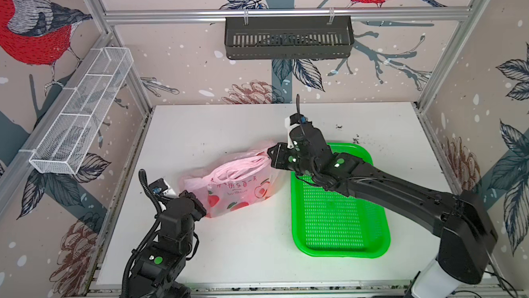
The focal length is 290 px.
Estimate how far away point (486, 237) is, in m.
0.47
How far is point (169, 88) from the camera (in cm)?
122.5
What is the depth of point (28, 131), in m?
0.68
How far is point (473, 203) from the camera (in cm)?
46.1
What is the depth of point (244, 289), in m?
0.81
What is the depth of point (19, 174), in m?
0.61
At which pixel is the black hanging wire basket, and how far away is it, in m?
(258, 38), 1.103 m
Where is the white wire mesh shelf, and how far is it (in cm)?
(78, 113), 79.4 cm
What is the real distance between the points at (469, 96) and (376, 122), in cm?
33.7
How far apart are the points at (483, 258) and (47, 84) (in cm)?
101.7
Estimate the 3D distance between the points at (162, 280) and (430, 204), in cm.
49.8
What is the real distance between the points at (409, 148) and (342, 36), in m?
0.50
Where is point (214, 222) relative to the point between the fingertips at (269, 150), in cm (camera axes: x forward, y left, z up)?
7.9, 17.0, -22.9
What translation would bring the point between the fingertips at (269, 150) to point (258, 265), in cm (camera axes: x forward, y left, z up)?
0.4, 3.2, -32.9
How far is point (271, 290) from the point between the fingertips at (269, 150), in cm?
38.9
